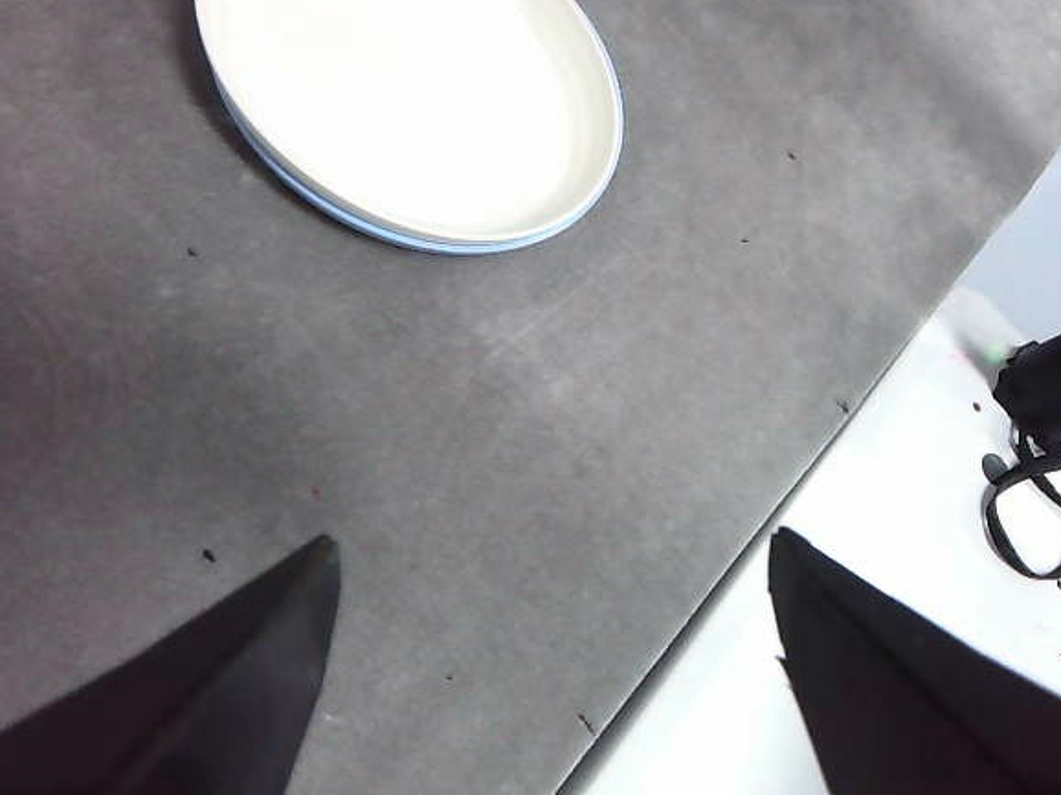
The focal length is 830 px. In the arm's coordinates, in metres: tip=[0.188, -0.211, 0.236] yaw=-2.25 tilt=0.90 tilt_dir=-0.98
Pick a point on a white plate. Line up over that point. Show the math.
White plate: at (408, 72)
Going straight down, the gripper lands at: (351, 700)
Gap right in the picture ≈ -0.007 m, after correcting for the viewing angle (in raw pixels, the point is right of the landing spot)
Gap up in the picture ≈ 0.287 m
Picture right, in the arm's axes = (cos(yaw), sin(yaw)) = (cos(-2.25), sin(-2.25)) = (-0.628, -0.778)
Picture up, in the arm's axes = (-sin(yaw), cos(yaw)) = (0.778, -0.628)
Move = gap right × picture right + gap up × picture up = -0.007 × (-0.628, -0.778) + 0.287 × (0.778, -0.628) = (0.228, -0.175) m
Target = tip + move = (0.188, -0.211) + (0.228, -0.175) = (0.416, -0.386) m
Distance to move = √(0.228² + (-0.175)²) = 0.287 m
Lined up already (within 0.02 m)? 0.287 ≥ 0.02, so no
